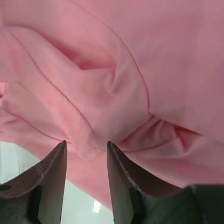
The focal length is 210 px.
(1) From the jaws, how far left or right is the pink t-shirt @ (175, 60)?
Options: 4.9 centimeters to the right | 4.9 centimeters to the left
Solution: 4.9 centimeters to the right
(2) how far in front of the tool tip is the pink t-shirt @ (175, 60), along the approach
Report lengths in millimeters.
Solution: 15 millimeters.
